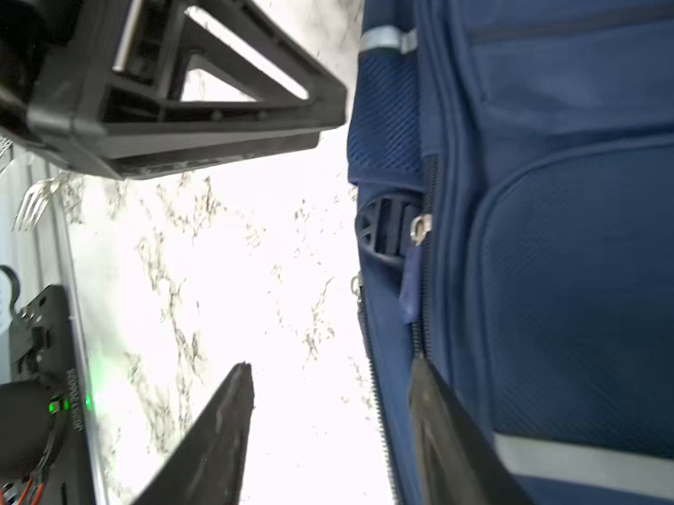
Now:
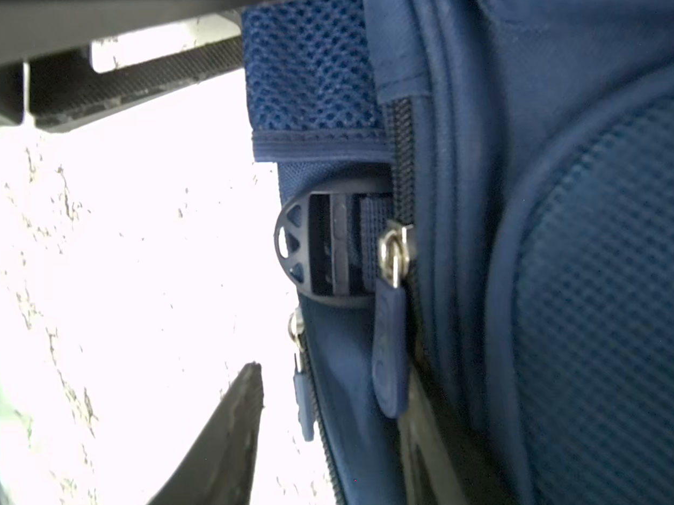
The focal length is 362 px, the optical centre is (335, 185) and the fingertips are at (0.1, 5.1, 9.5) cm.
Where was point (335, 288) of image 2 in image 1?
[387, 249]
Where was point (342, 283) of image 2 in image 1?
[391, 247]
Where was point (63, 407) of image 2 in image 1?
[172, 349]
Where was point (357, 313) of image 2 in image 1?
[395, 267]
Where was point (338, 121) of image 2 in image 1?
[398, 165]
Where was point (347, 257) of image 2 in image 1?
[396, 233]
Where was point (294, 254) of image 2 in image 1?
[366, 229]
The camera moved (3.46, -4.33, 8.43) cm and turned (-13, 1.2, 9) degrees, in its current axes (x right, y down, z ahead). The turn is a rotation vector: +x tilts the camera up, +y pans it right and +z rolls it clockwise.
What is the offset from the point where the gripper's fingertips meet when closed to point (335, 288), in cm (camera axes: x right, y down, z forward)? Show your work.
Same point in image 1: (387, 249)
Lens distortion: small
With the camera's turn undone = (387, 249) rotated by (13, -1.2, -9) degrees = (382, 158)
Disparity in y = 158 - 288 = -130 px
Pixels from centre = 158 - 185 = -27 px
Depth = (focal length * move down - pixels from centre * move ahead) / disparity = (362 * (-4.33) - (-27) * 8.43) / (-130) = (-1567.46 - (-227.61)) / (-130) = -1339.85 / (-130) = 10.3 cm
Right of the camera ≈ 0.0 cm
Down from the camera ≈ 2.7 cm
From the fingertips = (right, down, depth) - fingertips = (0.0, 2.7, 10.3) - (0.1, 5.1, 9.5) = (-0.1, -2.4, 0.8) cm
Would closing now pinch that exact spot? no
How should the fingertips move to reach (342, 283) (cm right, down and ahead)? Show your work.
Same point in image 1: (391, 247)
Lens distortion: small
With the camera's turn undone = (391, 247) rotated by (13, -1.2, -9) degrees = (385, 156)
Disparity in y = 156 - 283 = -127 px
Pixels from centre = 156 - 185 = -29 px
Depth = (focal length * move down - pixels from centre * move ahead) / disparity = (362 * (-4.33) - (-29) * 8.43) / (-127) = (-1567.46 - (-244.47)) / (-127) = -1322.99 / (-127) = 10.4 cm
Right of the camera ≈ 0.2 cm
Down from the camera ≈ 2.6 cm
From the fingertips = (right, down, depth) - fingertips = (0.2, 2.6, 10.4) - (0.1, 5.1, 9.5) = (0.1, -2.5, 0.9) cm
Would closing now pinch that exact spot? no
